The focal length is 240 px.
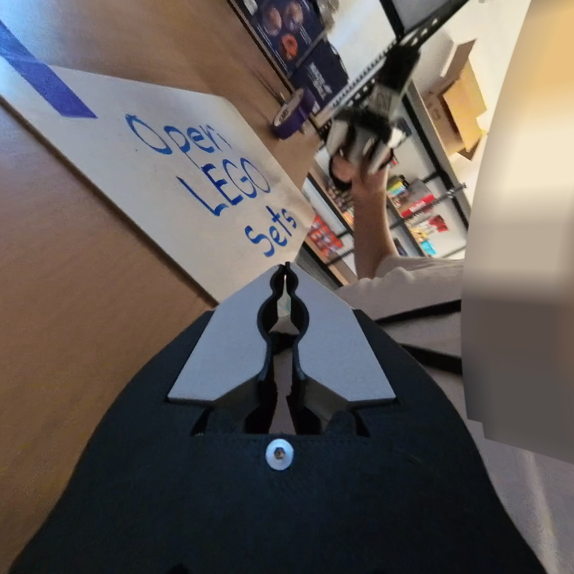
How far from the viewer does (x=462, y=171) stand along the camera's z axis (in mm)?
2527

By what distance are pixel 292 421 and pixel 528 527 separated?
13.3cm

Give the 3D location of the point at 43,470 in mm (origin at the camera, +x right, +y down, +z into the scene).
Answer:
(-88, 66, 87)

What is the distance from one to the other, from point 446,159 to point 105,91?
2.97 meters

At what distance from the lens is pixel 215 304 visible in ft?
0.59

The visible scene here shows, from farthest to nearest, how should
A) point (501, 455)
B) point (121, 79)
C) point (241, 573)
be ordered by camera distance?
point (121, 79) > point (501, 455) > point (241, 573)

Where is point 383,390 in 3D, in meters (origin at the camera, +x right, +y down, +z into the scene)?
(0.027, 0.029, 0.066)

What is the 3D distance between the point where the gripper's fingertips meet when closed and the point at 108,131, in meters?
0.16

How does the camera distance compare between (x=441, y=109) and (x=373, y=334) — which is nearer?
(x=373, y=334)

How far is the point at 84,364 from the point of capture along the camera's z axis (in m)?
0.11

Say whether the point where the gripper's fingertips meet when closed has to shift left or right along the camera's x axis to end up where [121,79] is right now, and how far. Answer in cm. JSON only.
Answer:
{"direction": "left", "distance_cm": 14.5}

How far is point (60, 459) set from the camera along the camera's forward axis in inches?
3.61

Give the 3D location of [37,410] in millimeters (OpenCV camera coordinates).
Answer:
(-96, 48, 93)

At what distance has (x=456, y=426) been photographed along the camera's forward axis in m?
0.06

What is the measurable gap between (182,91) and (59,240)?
26.1 centimetres

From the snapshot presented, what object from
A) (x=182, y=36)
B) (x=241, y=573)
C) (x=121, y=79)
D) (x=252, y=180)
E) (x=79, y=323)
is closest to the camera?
(x=241, y=573)

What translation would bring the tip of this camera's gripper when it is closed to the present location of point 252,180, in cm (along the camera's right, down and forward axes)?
(-4.4, -12.3, 15.9)

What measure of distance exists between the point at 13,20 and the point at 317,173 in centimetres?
296.8

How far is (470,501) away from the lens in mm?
47

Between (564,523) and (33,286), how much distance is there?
27.9cm

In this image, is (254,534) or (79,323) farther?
(79,323)

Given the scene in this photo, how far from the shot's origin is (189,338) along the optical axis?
0.08 metres

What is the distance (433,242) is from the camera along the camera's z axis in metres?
3.39

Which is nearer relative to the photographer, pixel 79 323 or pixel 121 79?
pixel 79 323

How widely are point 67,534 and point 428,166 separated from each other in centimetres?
368.9

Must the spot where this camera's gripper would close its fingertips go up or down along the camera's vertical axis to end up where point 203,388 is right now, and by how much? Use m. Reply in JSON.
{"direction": "down", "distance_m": 0.043}

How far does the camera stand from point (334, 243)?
130.68 inches
